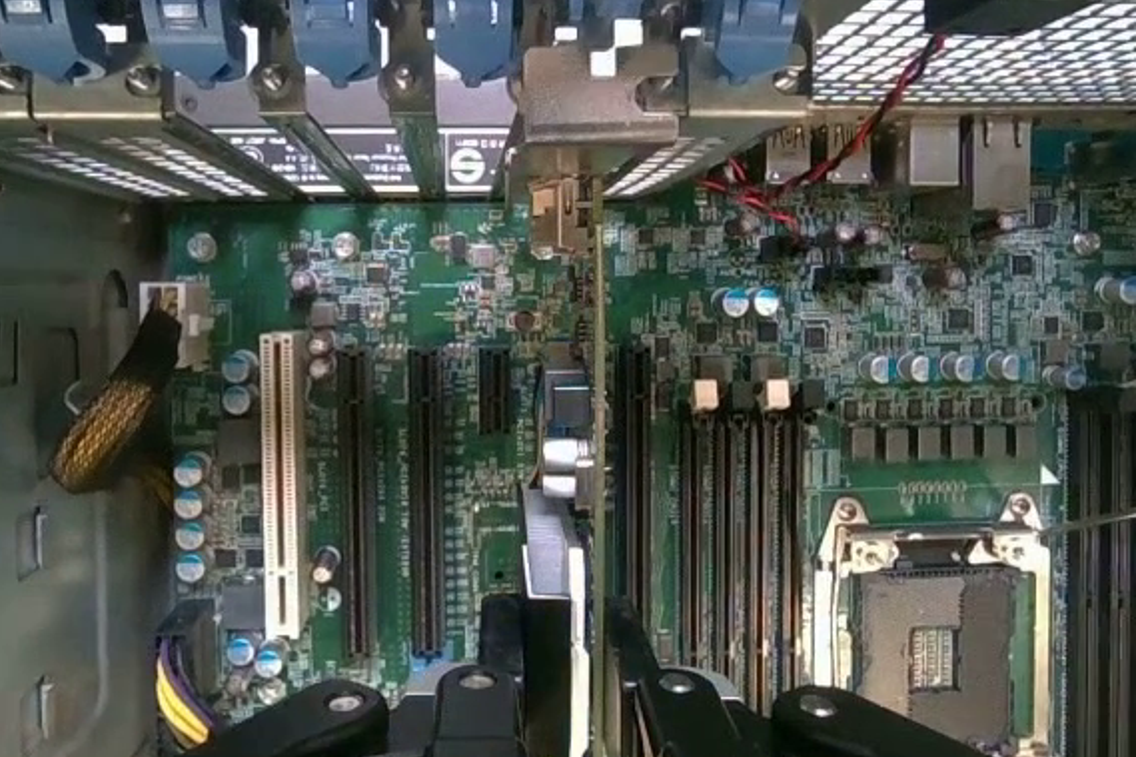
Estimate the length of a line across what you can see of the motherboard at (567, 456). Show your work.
True size ≈ 28.7 cm
Endpoints: (176, 456), (1123, 456)
Size in pixels = 1123 − 176 = 947 px
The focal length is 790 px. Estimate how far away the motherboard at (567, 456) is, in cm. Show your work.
Distance from the camera = focal length × true size / size in pixels = 790 × 28.7 / 947 = 23.9 cm
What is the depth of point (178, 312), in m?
0.21
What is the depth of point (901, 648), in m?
0.24
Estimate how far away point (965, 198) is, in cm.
21.4
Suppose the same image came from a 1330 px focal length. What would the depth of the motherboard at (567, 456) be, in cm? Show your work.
Distance from the camera = focal length × true size / size in pixels = 1330 × 28.7 / 947 = 40.3 cm
